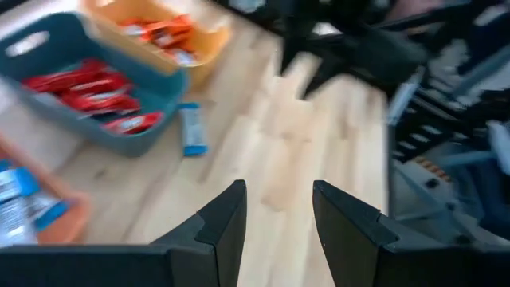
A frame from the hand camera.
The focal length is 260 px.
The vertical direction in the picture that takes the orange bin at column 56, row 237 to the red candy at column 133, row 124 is up.
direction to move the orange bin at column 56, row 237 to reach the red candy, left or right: right
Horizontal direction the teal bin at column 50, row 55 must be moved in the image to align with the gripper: right.
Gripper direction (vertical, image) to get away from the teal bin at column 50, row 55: down.
